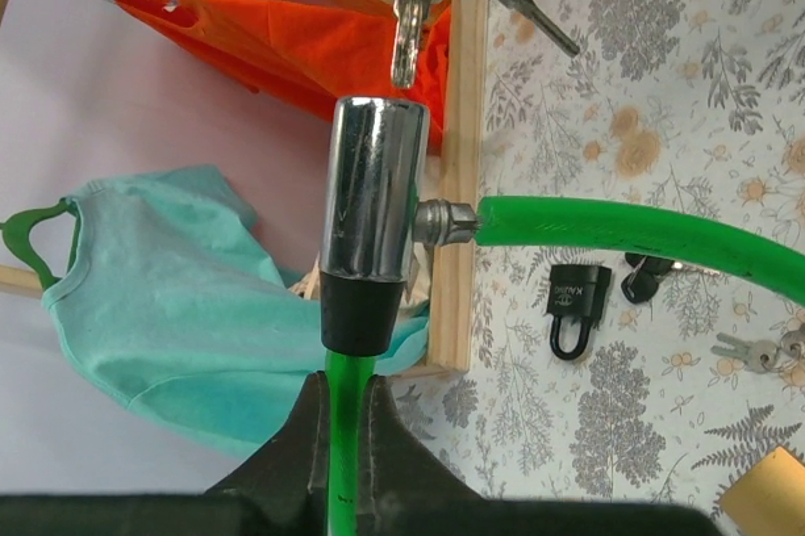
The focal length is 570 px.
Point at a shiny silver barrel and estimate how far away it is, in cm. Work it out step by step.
Location: (380, 128)
Opposite edges: (364, 279), (384, 98)
Apparent size = √((384 − 364)² + (279 − 98)²) = 182 px
Real size ≈ 3.8 cm
Depth = focal length × real size ÷ apparent size = 570 × 3.8 ÷ 182 = 11.9 cm
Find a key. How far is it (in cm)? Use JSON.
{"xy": [755, 354], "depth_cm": 38.7}
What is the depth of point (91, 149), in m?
0.763
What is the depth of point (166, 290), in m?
0.568
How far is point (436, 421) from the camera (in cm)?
68.7
